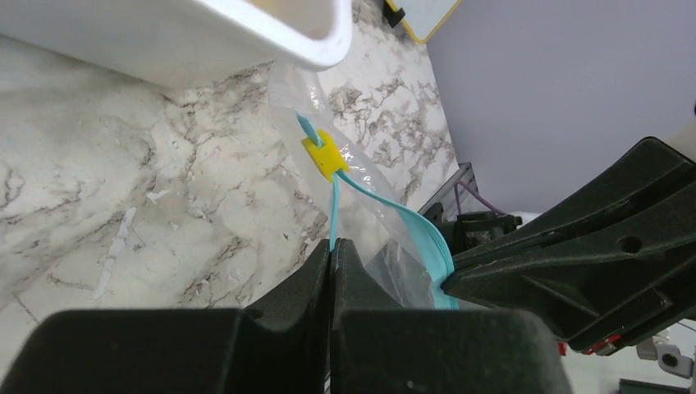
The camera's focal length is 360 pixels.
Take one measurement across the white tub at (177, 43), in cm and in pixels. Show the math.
Physical size ≈ 18.3 cm
Opposite edges: (33, 43), (349, 43)
Size in pixels = 349 - 33 = 316 px
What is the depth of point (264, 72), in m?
0.36
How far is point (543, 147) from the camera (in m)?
0.71
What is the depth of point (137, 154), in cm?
25.2
